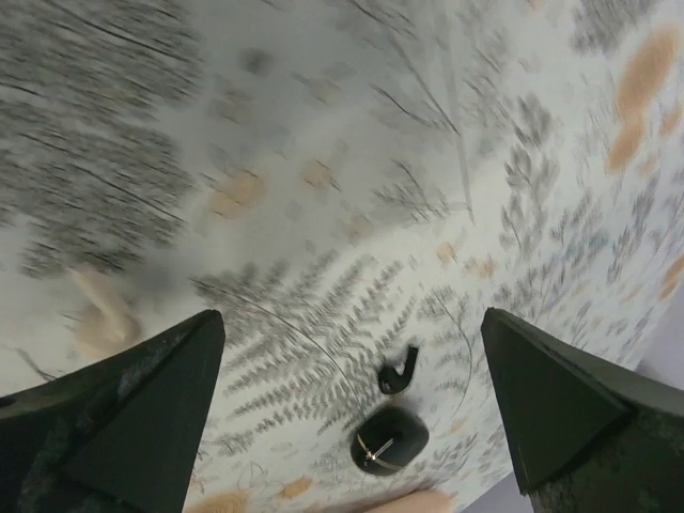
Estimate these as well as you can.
**Question:** What's the camera depth reading for the tiny black earbud near x=392, y=382?
**Answer:** about 9.6 inches

**Question:** how much to nudge the hand left or right for the beige earbud near x=106, y=333
**Answer:** left: 3.0 inches

**Question:** Q: lateral offset of the tiny black earbud near x=392, y=382 from the end effector's fingertips.
**Answer:** right: 0.8 inches

